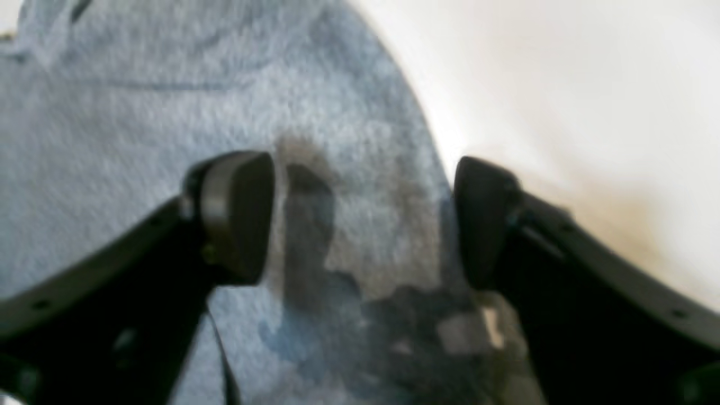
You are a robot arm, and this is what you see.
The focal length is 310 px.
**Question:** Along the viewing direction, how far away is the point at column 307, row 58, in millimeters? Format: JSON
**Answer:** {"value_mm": 107}

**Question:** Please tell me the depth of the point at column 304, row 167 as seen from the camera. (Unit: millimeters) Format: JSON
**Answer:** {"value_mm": 112}

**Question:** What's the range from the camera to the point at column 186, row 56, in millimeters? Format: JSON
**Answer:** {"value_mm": 127}

